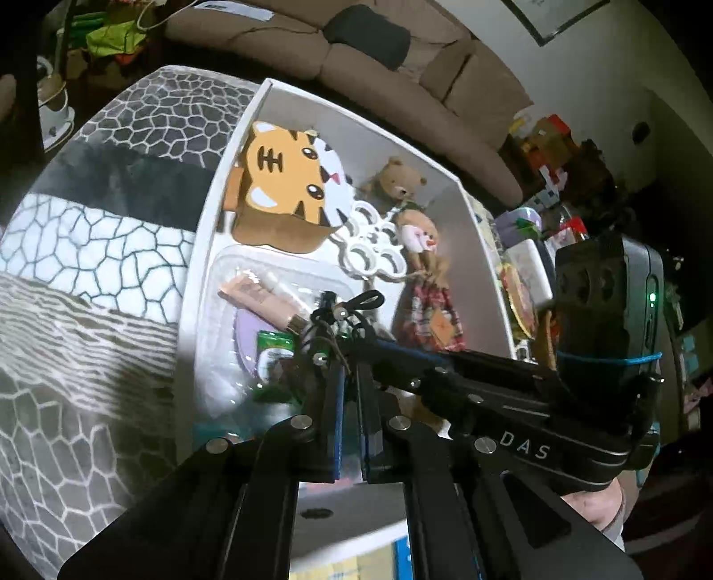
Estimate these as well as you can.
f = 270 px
Which is farther from the spot the photo was taken from, point (139, 287) or point (508, 128)?
Point (508, 128)
Give the 3D distance separating point (284, 210) and point (508, 128).
Around 182.6 centimeters
Distance, point (343, 68) to point (507, 271)?
Around 85.5 centimeters
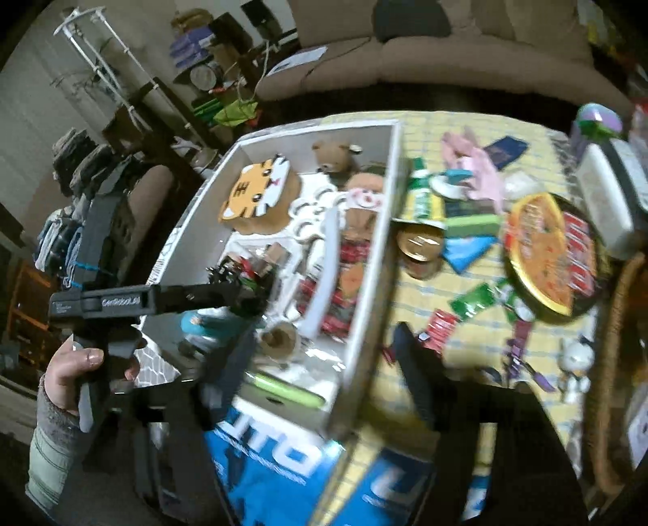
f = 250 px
Which is farther from the spot the photo was taken from, point (281, 253) or point (131, 295)?
Point (281, 253)
Give the 3D distance separating point (397, 160) and point (347, 295).
Around 17.6 centimeters
Distance, point (131, 295) to point (312, 250)?
Around 27.3 centimeters
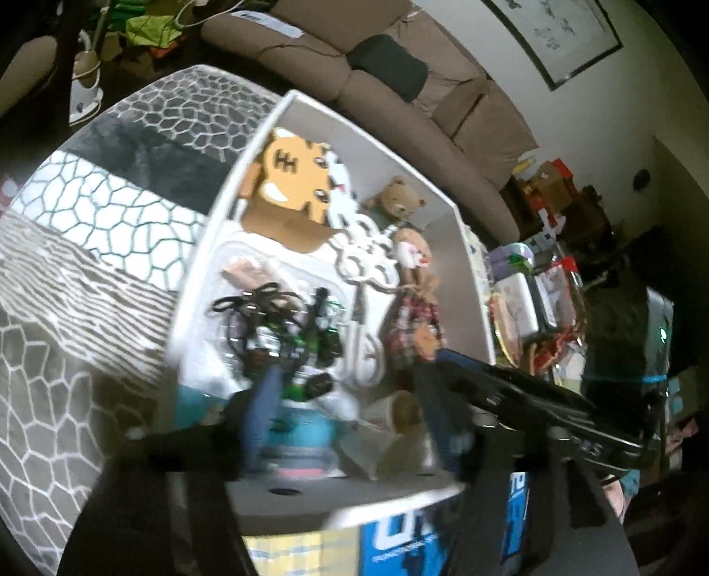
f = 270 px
Which is farther from the spot the photo was taken from, point (162, 293) or point (184, 418)?
Point (162, 293)
Give the 3D distance separating point (419, 496) and point (162, 293).
Around 25.2 centimeters
Distance, point (200, 173) to point (315, 430)?
Around 29.6 centimeters
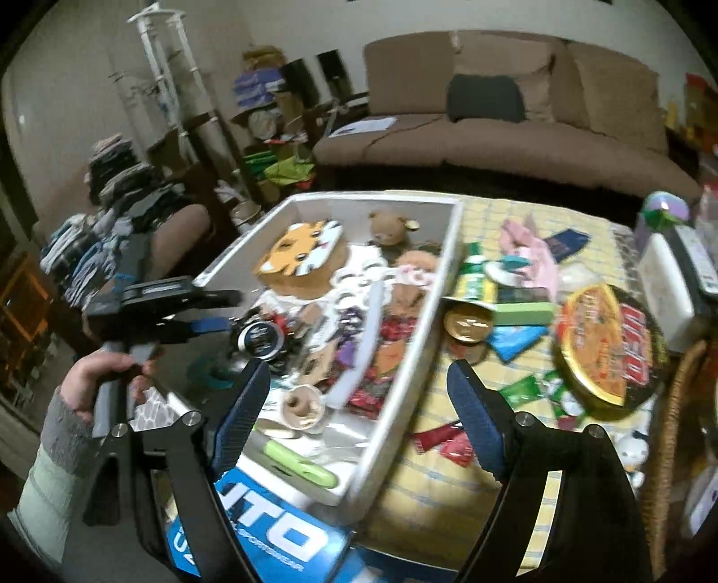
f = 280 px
Which is farther from the spot the photo was taken from, point (315, 62) or point (343, 284)?
Point (315, 62)
Give the 3D distance separating point (193, 288) and point (433, 260).
Around 29.5 centimeters
Distance, point (304, 335) to point (343, 284)?
Around 11.1 centimeters
